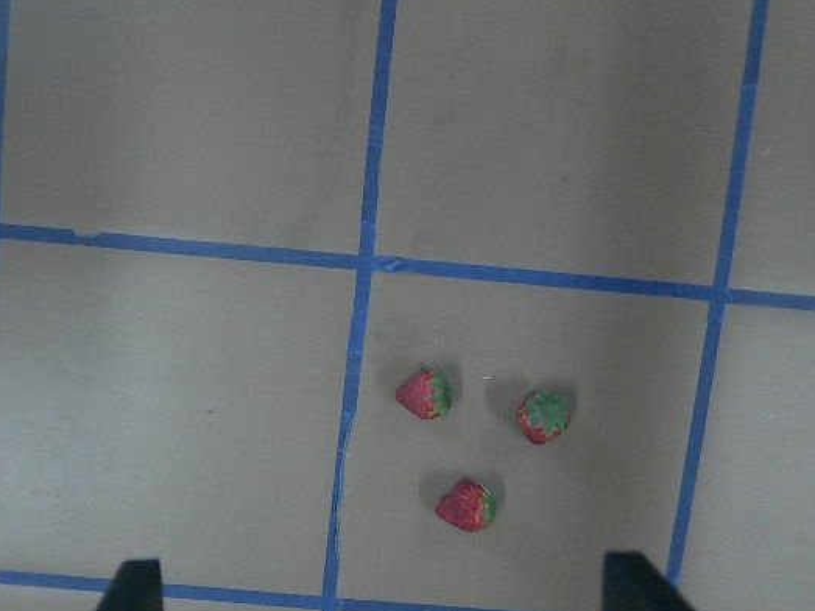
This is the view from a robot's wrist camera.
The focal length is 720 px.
Still short of the strawberry at pixel (x=423, y=395) after the jaws advance 20 centimetres straight ahead?
Yes
Lateral offset, tool tip to the strawberry at pixel (x=423, y=395)? Tell me briefly.
Probably 4.8 centimetres to the right.
